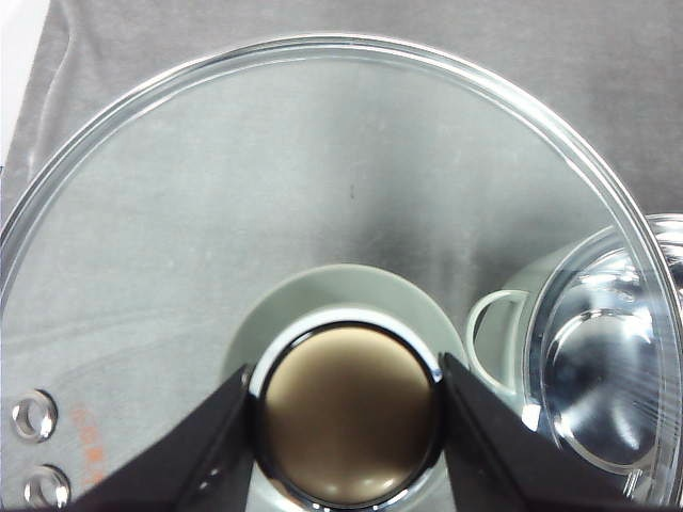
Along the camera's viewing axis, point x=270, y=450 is 98 millimeters out.
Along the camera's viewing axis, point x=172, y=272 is 475 millimeters out.
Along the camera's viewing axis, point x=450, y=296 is 477 millimeters out.
